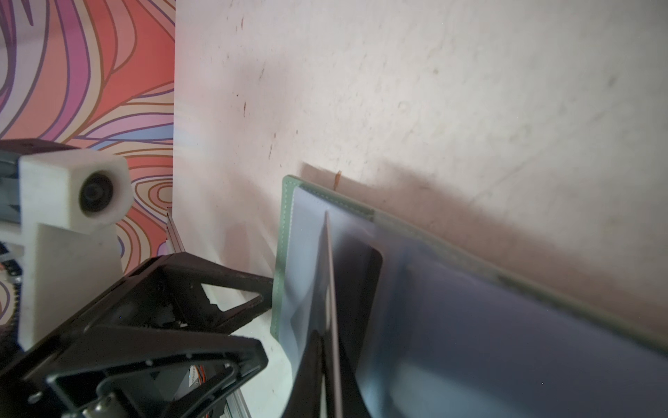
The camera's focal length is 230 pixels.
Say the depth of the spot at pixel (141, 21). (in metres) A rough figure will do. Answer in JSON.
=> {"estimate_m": 0.40}
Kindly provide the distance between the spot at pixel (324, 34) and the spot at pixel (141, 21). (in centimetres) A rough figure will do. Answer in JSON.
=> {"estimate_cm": 48}
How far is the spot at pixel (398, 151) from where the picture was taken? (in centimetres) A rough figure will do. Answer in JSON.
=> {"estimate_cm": 9}
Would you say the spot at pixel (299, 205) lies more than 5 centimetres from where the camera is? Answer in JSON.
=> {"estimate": true}
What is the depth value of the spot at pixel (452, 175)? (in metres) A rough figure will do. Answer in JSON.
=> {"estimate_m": 0.07}
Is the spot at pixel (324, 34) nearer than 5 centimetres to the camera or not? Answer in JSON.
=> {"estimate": false}
